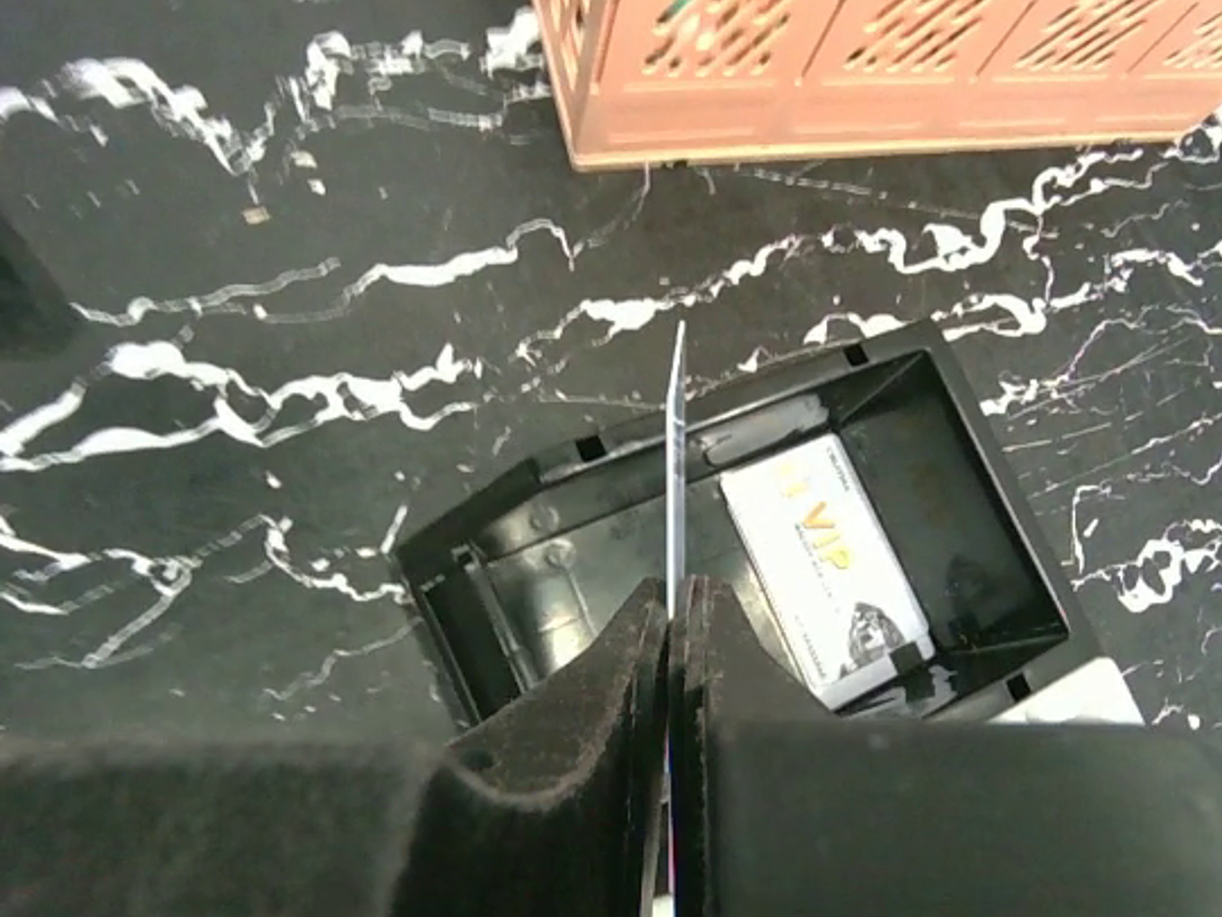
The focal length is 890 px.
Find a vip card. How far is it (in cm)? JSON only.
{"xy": [830, 579], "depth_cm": 33.3}
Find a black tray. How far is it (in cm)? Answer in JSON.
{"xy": [949, 450], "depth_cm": 29.3}
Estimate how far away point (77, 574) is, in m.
0.27
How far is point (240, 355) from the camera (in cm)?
29.8
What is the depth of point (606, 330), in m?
0.34
